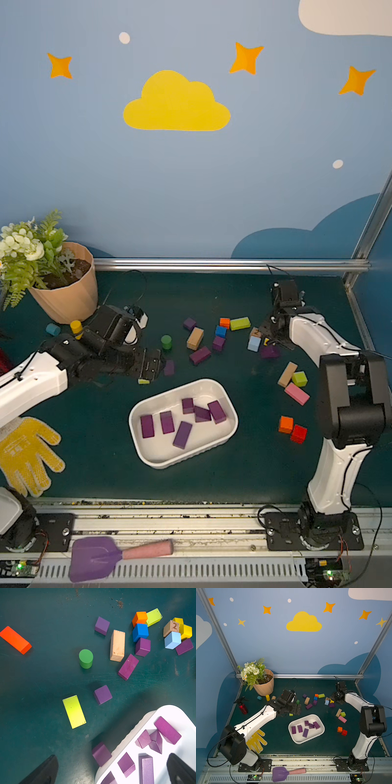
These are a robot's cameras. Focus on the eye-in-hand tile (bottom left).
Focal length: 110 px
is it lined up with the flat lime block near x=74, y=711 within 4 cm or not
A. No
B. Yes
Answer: A
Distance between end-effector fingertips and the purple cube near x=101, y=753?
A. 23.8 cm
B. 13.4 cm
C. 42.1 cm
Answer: B
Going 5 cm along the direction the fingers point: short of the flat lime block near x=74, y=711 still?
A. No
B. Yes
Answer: B
